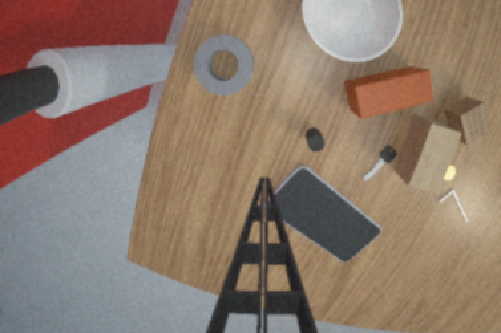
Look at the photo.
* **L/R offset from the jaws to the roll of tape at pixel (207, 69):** 5.9cm to the left
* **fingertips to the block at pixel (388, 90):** 16.6cm
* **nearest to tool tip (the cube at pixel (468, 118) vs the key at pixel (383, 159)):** the key
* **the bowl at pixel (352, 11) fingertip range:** 21.5cm
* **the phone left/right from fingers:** 7.4cm to the right
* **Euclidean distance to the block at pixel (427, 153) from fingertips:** 20.5cm
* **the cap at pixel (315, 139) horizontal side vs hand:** right
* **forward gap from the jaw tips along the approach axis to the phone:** 10.9cm
